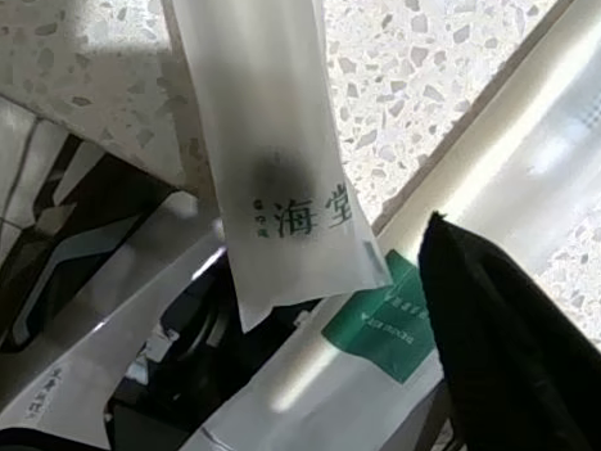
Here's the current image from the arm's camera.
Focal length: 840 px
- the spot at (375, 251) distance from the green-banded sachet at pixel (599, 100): 6.2 cm
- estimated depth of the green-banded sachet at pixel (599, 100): 21.6 cm
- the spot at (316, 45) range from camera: 19.2 cm
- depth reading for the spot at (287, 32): 18.9 cm
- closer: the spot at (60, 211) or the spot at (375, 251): the spot at (375, 251)
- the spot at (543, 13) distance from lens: 20.6 cm
